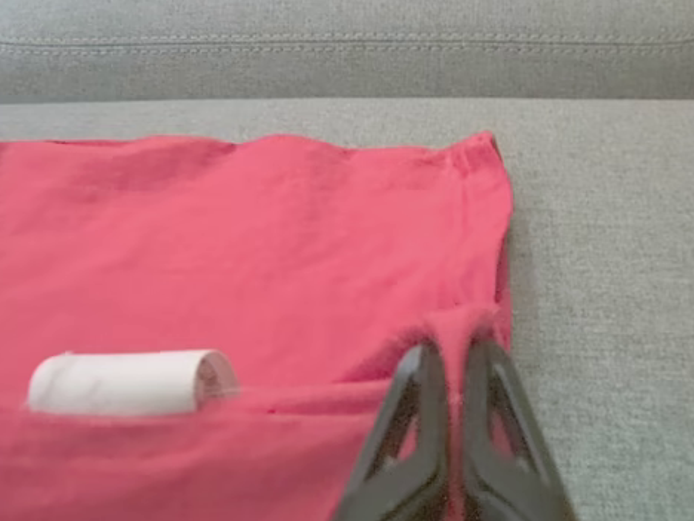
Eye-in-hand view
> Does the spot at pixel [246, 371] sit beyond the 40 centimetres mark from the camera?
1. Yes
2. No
2.
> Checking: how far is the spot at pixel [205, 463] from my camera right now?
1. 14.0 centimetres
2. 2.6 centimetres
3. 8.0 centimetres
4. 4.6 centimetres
1.
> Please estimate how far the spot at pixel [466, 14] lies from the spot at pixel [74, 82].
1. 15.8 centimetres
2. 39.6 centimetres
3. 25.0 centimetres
3.
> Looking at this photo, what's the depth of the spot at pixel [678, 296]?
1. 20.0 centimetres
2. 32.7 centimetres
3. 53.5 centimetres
1.
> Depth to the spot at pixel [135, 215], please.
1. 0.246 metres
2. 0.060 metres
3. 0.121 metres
1.
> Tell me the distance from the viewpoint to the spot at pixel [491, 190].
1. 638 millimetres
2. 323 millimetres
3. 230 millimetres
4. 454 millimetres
3.
